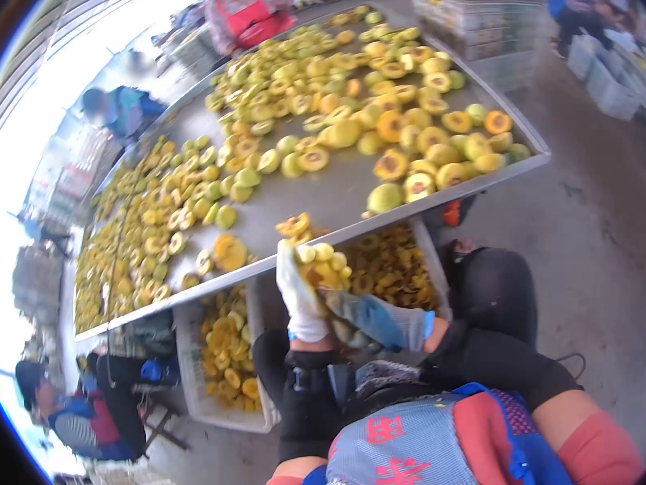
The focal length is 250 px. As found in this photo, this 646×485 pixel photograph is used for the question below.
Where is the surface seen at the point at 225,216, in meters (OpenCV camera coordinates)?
(-0.240, -0.062, 0.577)

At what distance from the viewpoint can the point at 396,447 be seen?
0.175 meters

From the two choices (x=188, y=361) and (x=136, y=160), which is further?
(x=136, y=160)

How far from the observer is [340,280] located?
13.57 inches

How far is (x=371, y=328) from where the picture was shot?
29.5cm

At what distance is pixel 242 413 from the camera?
640 millimetres

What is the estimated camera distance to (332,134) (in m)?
0.511

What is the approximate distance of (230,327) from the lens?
25.84 inches

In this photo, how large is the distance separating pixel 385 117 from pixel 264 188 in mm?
327

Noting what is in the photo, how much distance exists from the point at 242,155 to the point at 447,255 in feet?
2.321

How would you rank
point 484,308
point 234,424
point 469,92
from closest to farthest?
1. point 484,308
2. point 469,92
3. point 234,424

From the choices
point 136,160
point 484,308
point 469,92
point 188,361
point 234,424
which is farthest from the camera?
point 136,160

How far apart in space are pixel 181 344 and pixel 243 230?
0.503 meters

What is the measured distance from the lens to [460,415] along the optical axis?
7.06 inches

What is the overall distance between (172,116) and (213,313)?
1023mm

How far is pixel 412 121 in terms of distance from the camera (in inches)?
17.58

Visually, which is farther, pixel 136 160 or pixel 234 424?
pixel 136 160

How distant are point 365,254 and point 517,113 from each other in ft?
1.692

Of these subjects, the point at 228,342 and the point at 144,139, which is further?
the point at 144,139

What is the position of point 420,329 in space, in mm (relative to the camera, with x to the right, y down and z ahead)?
(119, 109, 280)

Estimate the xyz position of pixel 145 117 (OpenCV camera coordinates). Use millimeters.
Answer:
(-1163, -781, 1144)

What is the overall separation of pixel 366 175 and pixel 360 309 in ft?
0.965

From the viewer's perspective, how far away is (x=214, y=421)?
612 mm
